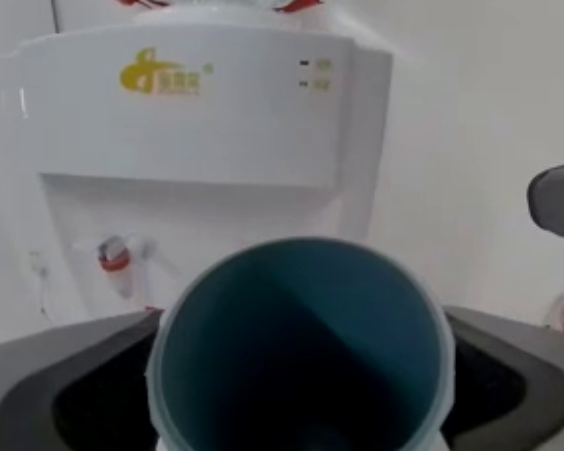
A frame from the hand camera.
Question: Does this frame include the dispenser?
Answer: yes

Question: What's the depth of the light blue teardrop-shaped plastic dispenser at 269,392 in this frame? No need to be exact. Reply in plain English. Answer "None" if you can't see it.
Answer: None

